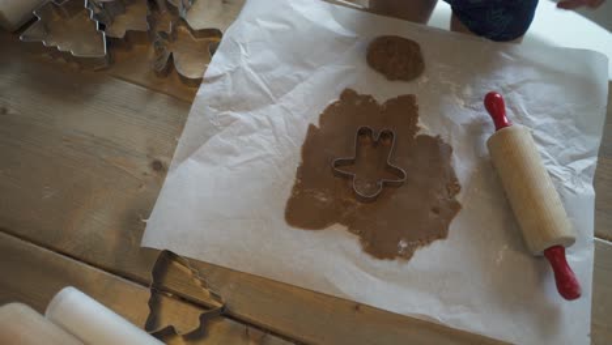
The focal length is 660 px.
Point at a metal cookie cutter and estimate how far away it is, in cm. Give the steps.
Pixel: (158, 290)
Endpoints: (162, 251), (194, 333)
Apparent size = √((194 - 162)² + (333 - 251)²) = 88 px
True size ≈ 8.3 cm
Depth = focal length · true size / apparent size = 660 · 8.3 / 88 = 62.3 cm
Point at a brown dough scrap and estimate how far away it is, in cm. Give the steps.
Pixel: (392, 205)
Endpoints: (305, 140), (451, 220)
Apparent size = √((451 - 305)² + (220 - 140)²) = 166 px
True size ≈ 16.9 cm
Depth = focal length · true size / apparent size = 660 · 16.9 / 166 = 67.2 cm
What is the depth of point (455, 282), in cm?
62.7
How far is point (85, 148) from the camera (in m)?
0.697
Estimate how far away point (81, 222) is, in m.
0.653
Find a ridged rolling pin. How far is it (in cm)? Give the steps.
Pixel: (531, 194)
Endpoints: (489, 94), (576, 298)
Apparent size = √((576 - 489)² + (298 - 94)²) = 222 px
True size ≈ 21.0 cm
Depth = focal length · true size / apparent size = 660 · 21.0 / 222 = 62.4 cm
